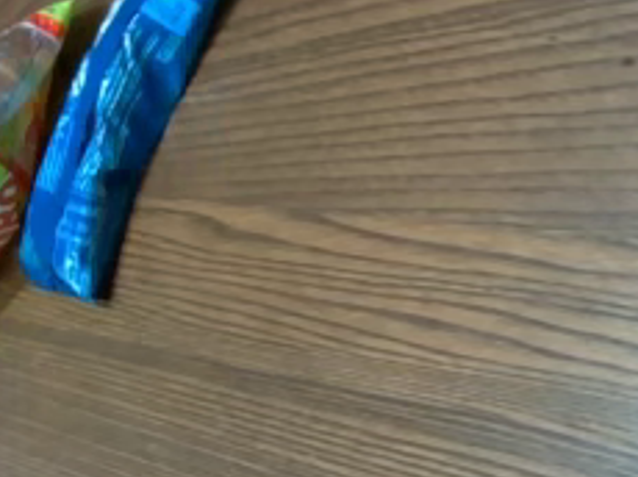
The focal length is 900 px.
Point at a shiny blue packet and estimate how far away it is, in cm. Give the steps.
Pixel: (140, 62)
Opposite edges: (70, 91), (166, 129)
Apparent size = sqrt((166 - 70)**2 + (129 - 91)**2) = 103 px
Actual size ~ 4.7 cm
Depth = focal length * actual size / apparent size = 900 * 4.7 / 103 = 41.1 cm
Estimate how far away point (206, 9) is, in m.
0.431
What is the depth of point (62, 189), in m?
0.437
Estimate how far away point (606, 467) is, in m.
0.323
